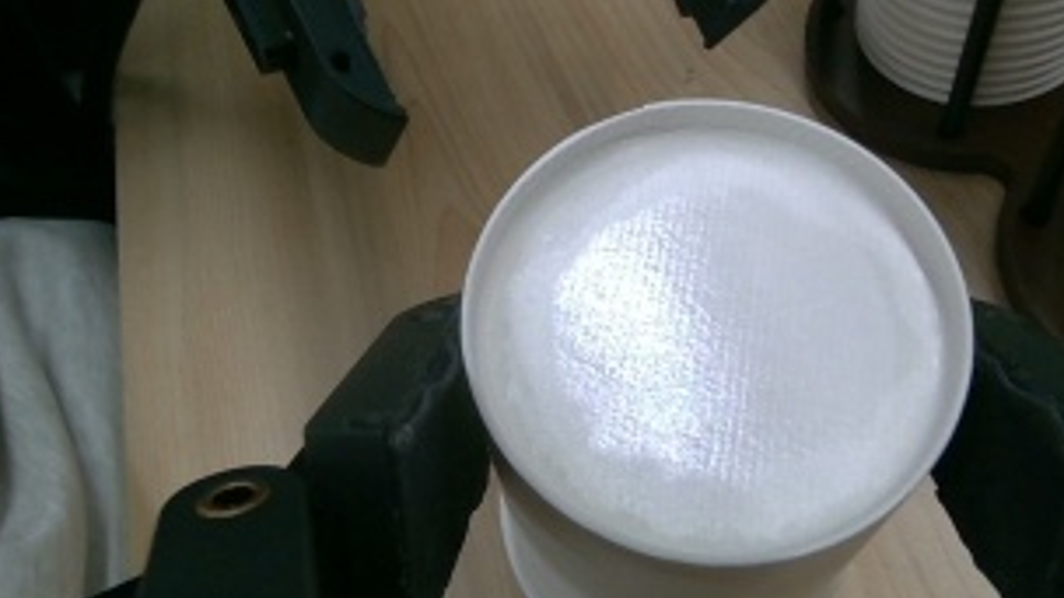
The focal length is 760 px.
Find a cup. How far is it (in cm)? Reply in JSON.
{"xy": [712, 344], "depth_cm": 8.3}
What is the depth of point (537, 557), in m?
0.10
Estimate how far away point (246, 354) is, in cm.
25.6
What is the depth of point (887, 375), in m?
0.08
